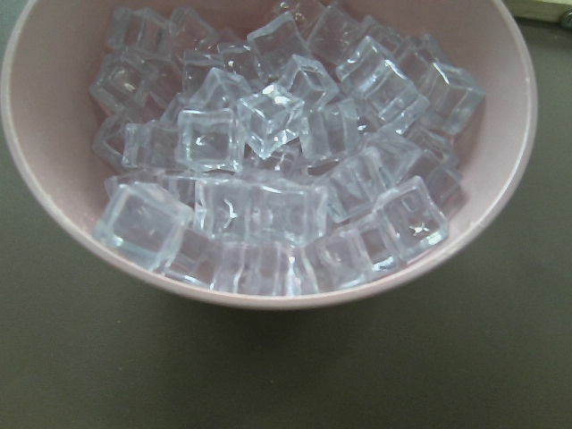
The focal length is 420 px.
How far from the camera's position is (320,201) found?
16.3 cm

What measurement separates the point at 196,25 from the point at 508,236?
0.690 feet

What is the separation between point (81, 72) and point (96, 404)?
0.15 meters

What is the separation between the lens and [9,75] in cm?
15.1

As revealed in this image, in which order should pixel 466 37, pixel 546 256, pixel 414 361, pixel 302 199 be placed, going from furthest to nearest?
pixel 546 256 > pixel 414 361 > pixel 466 37 > pixel 302 199

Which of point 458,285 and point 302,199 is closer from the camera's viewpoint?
point 302,199

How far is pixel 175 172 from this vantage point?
0.18 metres

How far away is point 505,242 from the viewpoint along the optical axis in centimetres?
23.9

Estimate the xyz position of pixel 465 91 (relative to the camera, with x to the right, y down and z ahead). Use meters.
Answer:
(0.078, -0.055, 0.182)

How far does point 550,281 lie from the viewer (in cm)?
23.1

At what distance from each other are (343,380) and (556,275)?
0.443 feet

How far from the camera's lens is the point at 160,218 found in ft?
0.44

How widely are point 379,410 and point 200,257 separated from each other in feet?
0.39

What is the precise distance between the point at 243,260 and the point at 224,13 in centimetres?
15.1

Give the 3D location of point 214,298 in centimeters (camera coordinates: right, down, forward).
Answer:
(-2.1, 2.4, 12.1)

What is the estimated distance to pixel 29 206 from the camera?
233 mm

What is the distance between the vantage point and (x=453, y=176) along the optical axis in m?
0.18

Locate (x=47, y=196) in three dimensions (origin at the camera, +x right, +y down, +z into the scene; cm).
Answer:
(-7.6, -0.7, 13.3)

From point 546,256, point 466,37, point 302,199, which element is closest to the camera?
point 302,199

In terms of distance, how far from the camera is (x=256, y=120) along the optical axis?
0.604 feet

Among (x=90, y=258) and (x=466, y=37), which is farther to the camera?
(x=90, y=258)

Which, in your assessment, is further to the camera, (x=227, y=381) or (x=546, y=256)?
(x=546, y=256)

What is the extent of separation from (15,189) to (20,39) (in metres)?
0.11
